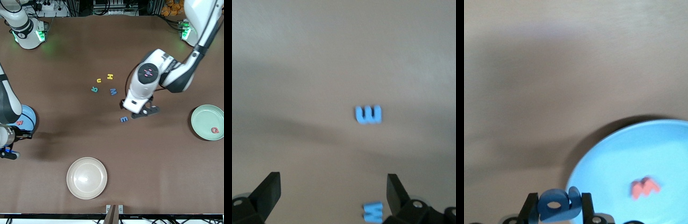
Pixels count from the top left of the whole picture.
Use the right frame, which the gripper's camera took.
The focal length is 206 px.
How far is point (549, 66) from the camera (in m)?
0.198
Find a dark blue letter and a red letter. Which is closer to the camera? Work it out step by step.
Dark blue letter: pixel (555, 205), depth ≈ 15.8 cm
Red letter: pixel (645, 187), depth ≈ 24.7 cm
Comparison: 15.8 < 24.7
Closer: dark blue letter
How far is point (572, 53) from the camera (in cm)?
19.4
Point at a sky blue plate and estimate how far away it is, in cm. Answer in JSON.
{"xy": [678, 153], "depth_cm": 23.4}
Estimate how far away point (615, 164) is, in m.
0.239
